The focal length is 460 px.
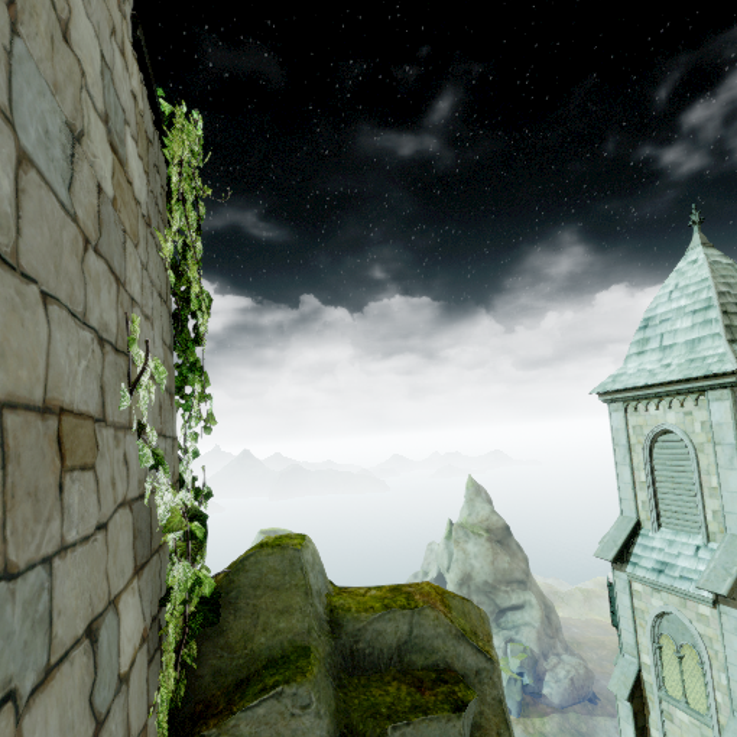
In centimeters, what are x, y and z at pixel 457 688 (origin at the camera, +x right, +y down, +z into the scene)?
(58, 209, 284)

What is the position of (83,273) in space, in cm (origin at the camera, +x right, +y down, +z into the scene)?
(-106, -34, 182)

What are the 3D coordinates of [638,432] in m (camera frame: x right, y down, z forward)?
(9.99, 2.43, 16.50)

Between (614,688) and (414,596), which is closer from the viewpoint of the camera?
(414,596)

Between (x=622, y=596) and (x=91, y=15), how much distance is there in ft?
66.3

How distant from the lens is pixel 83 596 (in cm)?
154

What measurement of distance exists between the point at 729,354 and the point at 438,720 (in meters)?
15.1

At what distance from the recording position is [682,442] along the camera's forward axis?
14.8 metres

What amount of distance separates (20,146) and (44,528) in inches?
41.2

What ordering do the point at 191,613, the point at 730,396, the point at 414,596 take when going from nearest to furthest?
the point at 191,613 → the point at 414,596 → the point at 730,396

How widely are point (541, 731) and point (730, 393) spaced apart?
5800 cm

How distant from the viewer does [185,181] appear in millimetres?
3901

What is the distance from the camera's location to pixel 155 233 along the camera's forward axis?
138 inches

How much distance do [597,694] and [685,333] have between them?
66.4 m

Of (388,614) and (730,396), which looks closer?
(388,614)

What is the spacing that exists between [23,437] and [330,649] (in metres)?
2.56

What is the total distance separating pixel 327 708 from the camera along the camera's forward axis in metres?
2.63

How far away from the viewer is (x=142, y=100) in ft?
11.2

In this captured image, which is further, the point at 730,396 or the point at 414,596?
the point at 730,396

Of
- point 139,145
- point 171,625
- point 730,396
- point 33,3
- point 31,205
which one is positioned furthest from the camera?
point 730,396

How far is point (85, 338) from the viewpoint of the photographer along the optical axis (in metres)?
1.79

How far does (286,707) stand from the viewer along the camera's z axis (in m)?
2.54

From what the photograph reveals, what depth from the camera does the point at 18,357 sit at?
1221 millimetres
